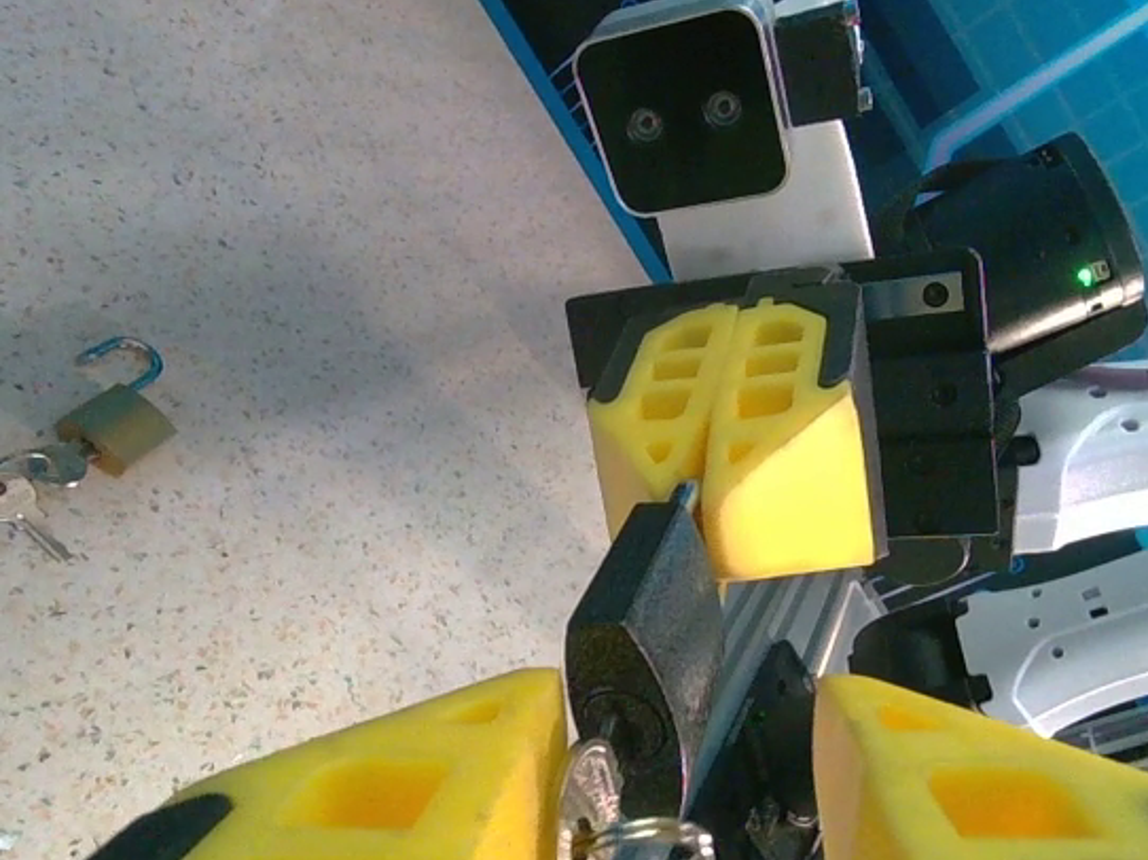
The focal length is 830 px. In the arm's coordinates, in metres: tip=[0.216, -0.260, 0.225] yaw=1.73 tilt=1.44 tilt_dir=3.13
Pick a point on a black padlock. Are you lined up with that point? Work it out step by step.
Black padlock: at (647, 638)
Where the gripper would land if lowered vertically: (669, 724)
Error right in the image ≈ -0.007 m
Error up in the image ≈ 0.007 m
Image right, in the arm's axes = (cos(yaw), sin(yaw)) = (cos(1.73), sin(1.73)) = (-0.159, 0.987)
Image up, in the arm's axes = (-sin(yaw), cos(yaw)) = (-0.987, -0.159)
Move = error right * image right + error up * image up = -0.007 * (-0.159, 0.987) + 0.007 * (-0.987, -0.159) = (-0.006, -0.008) m
Goal = tip + move = (0.216, -0.260) + (-0.006, -0.008) = (0.210, -0.268) m
Length of the move = sqrt((-0.006)^2 + (-0.008)^2) = 0.010 m
Lined up (within 0.02 m)? 0.010 < 0.02, so yes
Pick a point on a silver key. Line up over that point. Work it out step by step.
Silver key: at (583, 808)
Where the gripper would land if lowered vertically: (669, 724)
Error right in the image ≈ -0.007 m
Error up in the image ≈ -0.010 m
Image right, in the arm's axes = (cos(yaw), sin(yaw)) = (cos(1.73), sin(1.73)) = (-0.159, 0.987)
Image up, in the arm's axes = (-sin(yaw), cos(yaw)) = (-0.987, -0.159)
Move = error right * image right + error up * image up = -0.007 * (-0.159, 0.987) + (-0.010) * (-0.987, -0.159) = (0.011, -0.005) m
Goal = tip + move = (0.216, -0.260) + (0.011, -0.005) = (0.227, -0.265) m
Length of the move = sqrt(0.011^2 + (-0.005)^2) = 0.012 m
Already lined up (within 0.02 m)? 0.012 < 0.02, so yes
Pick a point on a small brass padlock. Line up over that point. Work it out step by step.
Small brass padlock: at (117, 422)
Where the gripper would land if lowered vertically: (669, 724)
Error right in the image ≈ -0.051 m
Error up in the image ≈ 0.151 m
Image right, in the arm's axes = (cos(yaw), sin(yaw)) = (cos(1.73), sin(1.73)) = (-0.159, 0.987)
Image up, in the arm's axes = (-sin(yaw), cos(yaw)) = (-0.987, -0.159)
Move = error right * image right + error up * image up = -0.051 * (-0.159, 0.987) + 0.151 * (-0.987, -0.159) = (-0.141, -0.074) m
Goal = tip + move = (0.216, -0.260) + (-0.141, -0.074) = (0.075, -0.334) m
Length of the move = sqrt((-0.141)^2 + (-0.074)^2) = 0.159 m
Already lined up (within 0.02 m)? 0.159 >= 0.02, so no
